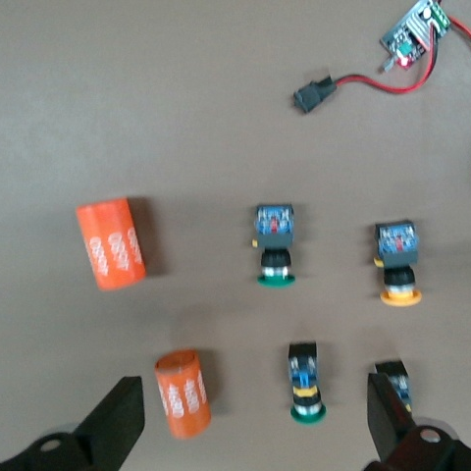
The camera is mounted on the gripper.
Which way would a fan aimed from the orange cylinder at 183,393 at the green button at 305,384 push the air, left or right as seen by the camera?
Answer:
Right
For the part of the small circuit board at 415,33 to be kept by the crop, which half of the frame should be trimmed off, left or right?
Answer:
Left
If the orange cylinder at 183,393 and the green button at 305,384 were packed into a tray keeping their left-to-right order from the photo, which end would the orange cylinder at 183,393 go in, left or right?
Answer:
Left
